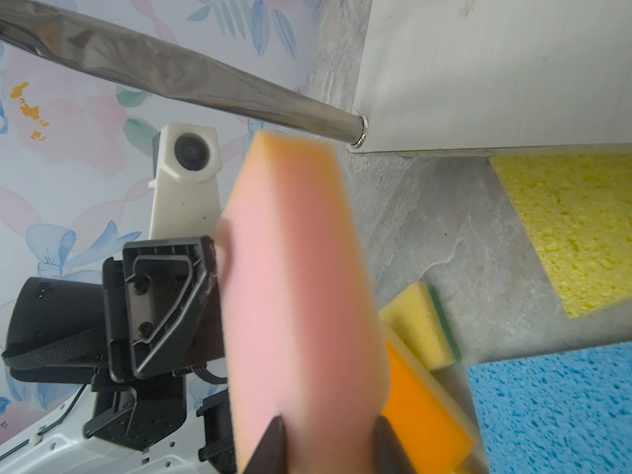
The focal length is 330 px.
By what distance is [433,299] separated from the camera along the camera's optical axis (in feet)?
0.994

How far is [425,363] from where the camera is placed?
27.9 centimetres

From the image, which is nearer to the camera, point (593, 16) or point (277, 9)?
point (593, 16)

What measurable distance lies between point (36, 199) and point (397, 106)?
0.549 m

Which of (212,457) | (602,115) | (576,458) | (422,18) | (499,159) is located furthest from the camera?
(212,457)

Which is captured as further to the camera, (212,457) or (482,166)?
(212,457)

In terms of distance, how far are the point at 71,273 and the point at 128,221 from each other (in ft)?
0.377

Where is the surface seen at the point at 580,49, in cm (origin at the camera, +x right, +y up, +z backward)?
(13.1, 8.7, -15.9)

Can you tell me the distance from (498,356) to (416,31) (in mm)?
249

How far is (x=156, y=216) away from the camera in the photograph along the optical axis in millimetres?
200

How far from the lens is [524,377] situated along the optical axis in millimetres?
208

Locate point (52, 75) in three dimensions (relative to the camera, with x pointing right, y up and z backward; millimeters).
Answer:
(-381, 219, -510)

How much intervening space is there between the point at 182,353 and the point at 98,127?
1.715ft

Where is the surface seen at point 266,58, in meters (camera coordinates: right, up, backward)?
(-0.092, 0.312, -0.639)

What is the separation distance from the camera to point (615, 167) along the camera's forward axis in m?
0.178

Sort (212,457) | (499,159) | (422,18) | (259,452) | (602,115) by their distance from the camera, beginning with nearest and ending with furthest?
1. (259,452)
2. (602,115)
3. (499,159)
4. (422,18)
5. (212,457)

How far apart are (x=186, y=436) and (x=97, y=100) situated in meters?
0.479

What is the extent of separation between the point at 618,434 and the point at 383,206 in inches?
10.63

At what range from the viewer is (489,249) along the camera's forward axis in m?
0.258

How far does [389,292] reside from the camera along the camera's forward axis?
1.182ft

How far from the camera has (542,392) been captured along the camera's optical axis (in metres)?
0.197

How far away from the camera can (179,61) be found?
0.248 meters

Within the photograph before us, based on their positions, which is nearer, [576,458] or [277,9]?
[576,458]
